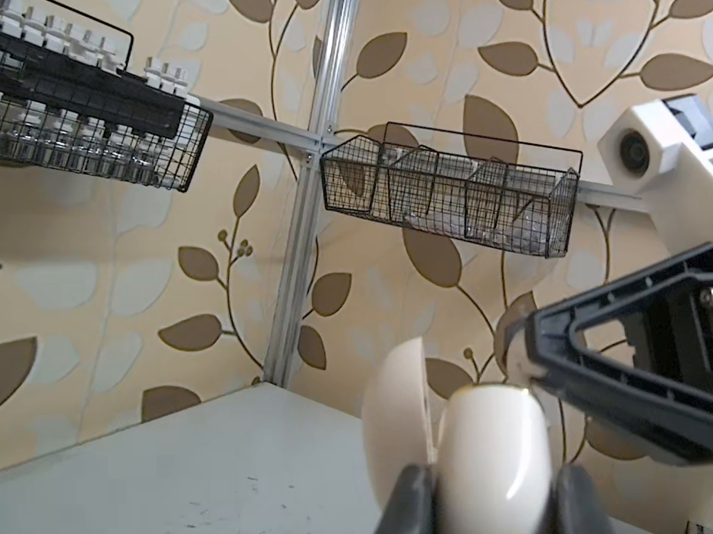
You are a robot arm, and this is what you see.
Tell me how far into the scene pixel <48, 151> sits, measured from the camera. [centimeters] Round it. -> About 51 cm.
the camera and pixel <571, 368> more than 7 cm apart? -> Yep.
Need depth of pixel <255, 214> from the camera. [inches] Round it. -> About 37 in.
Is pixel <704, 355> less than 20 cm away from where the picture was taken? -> Yep.
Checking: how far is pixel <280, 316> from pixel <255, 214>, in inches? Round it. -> About 8 in.
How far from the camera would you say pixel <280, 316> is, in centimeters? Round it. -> About 102 cm.
